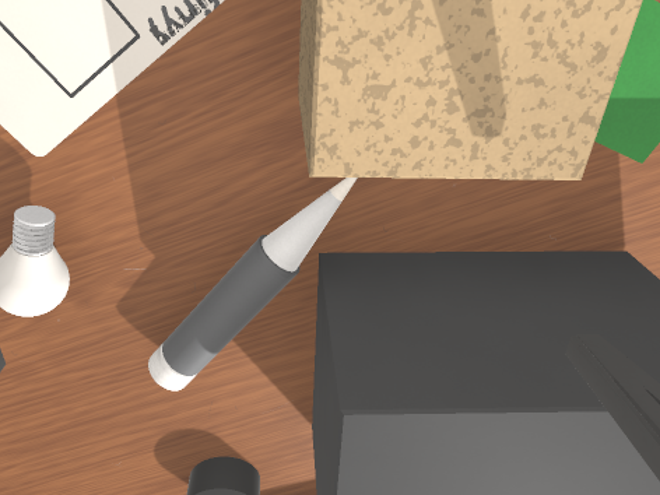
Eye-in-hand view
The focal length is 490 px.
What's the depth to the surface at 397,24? Approximately 8.2 centimetres.
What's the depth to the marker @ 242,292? Approximately 16.4 centimetres.
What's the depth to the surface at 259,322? Approximately 19.3 centimetres.
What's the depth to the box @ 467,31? Approximately 8.3 centimetres.
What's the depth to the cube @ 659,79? Approximately 12.4 centimetres.
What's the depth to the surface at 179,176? Approximately 15.8 centimetres.
